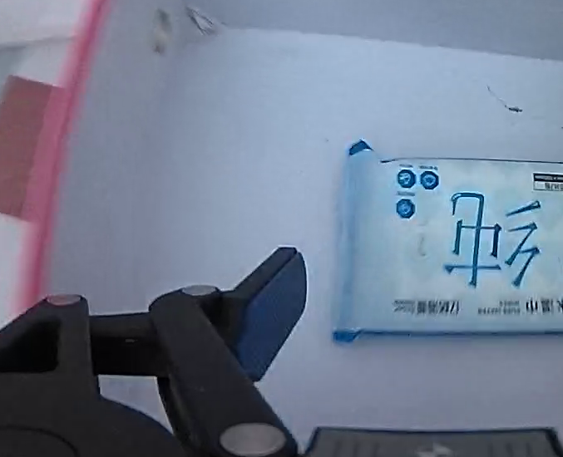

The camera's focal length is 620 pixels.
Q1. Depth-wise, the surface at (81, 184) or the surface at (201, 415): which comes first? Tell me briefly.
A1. The surface at (201, 415), it seems.

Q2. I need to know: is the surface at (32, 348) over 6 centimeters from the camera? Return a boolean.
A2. True

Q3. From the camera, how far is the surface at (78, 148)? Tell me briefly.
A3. About 18.0 centimeters.

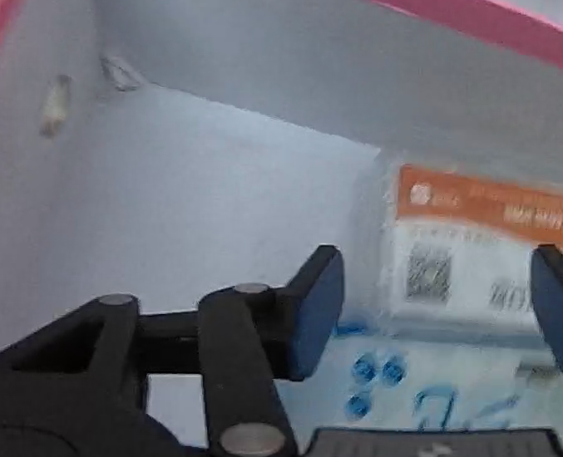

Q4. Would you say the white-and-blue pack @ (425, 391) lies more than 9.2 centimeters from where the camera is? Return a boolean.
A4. True

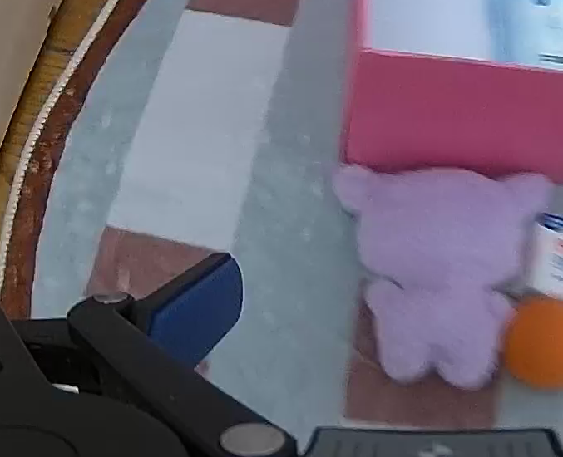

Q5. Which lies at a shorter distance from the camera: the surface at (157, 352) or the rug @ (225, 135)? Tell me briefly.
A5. The surface at (157, 352).

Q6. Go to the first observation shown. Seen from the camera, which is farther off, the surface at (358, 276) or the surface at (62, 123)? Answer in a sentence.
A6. The more distant is the surface at (358, 276).

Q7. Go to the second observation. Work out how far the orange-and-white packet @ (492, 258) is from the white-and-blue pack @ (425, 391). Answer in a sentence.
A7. I'd say 4.9 centimeters.

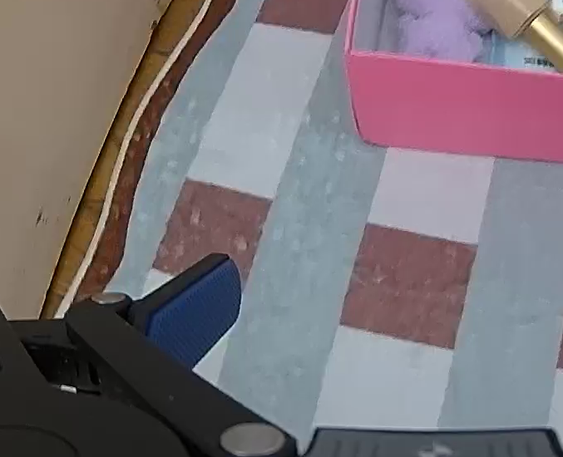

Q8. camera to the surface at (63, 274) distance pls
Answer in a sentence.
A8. It's roughly 42.4 centimeters from the lens.

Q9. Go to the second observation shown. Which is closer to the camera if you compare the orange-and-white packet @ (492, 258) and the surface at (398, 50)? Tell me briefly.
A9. Should be the surface at (398, 50).

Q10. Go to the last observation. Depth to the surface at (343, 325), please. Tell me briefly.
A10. Maybe 37.5 centimeters.

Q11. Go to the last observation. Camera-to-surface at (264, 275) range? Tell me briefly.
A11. 39.5 centimeters, roughly.

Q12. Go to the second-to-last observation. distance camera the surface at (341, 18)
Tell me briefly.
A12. Looks like 34.3 centimeters.

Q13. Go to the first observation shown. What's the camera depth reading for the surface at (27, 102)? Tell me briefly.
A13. 29.0 centimeters.

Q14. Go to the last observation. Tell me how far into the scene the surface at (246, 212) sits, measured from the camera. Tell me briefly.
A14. 41.2 centimeters from the camera.

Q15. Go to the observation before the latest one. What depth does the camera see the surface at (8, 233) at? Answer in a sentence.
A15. It's about 30.4 centimeters away.

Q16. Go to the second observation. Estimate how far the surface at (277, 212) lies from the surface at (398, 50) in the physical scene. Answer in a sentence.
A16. My estimate is 8.3 centimeters.

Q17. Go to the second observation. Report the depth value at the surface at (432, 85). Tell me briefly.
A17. Looks like 16.0 centimeters.

